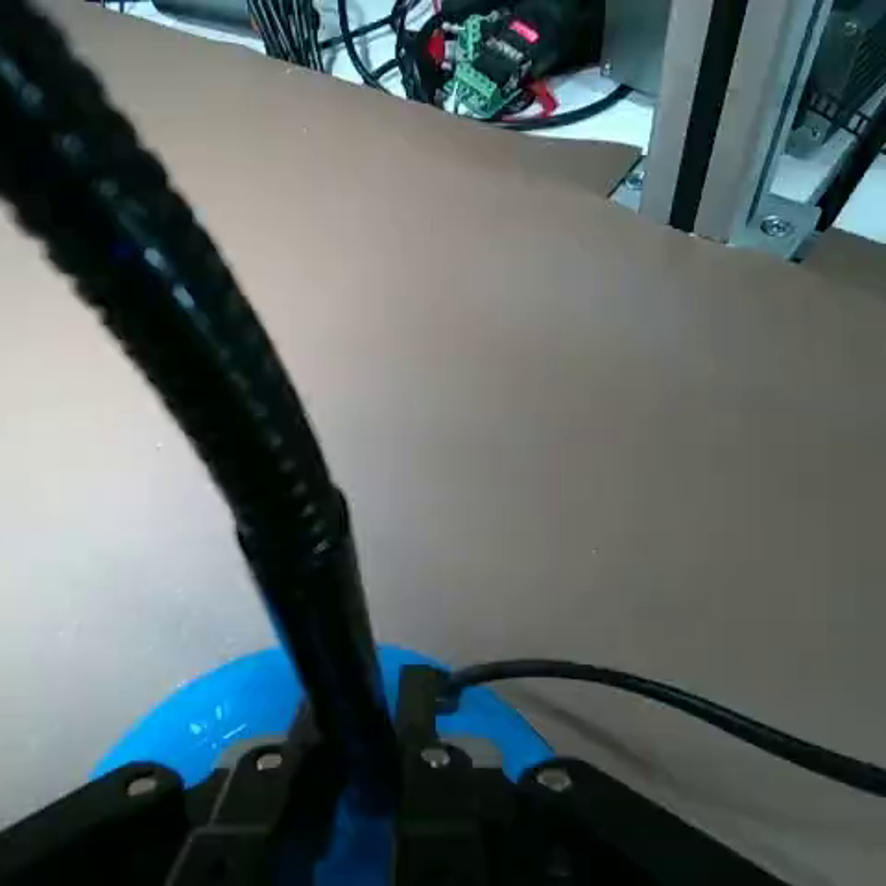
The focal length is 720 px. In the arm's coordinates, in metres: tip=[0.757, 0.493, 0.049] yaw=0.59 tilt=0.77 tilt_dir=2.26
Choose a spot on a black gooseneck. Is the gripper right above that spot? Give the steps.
Black gooseneck: pixel (257, 408)
Where the gripper would land: (376, 696)
Gap right in the picture: about 0.008 m, ignoring height (the point only appears left of the landing spot because of the viewpoint)
Gap up in the picture: about -0.014 m, ignoring height (the point only appears above the landing spot because of the viewpoint)
Picture right, in the arm's axes = (cos(yaw), sin(yaw)) = (cos(0.59), sin(0.59)) = (0.831, 0.556)
Picture up, in the arm's axes = (-sin(yaw), cos(yaw)) = (-0.556, 0.831)
Move = gap right * picture right + gap up * picture up = 0.008 * (0.831, 0.556) + (-0.014) * (-0.556, 0.831) = (0.014, -0.007) m
Target = tip + move = (0.757, 0.493) + (0.014, -0.007) = (0.771, 0.486) m
Distance to move = sqrt(0.014^2 + (-0.007)^2) = 0.016 m
Lined up (within 0.02 m)? 0.016 < 0.02, so yes
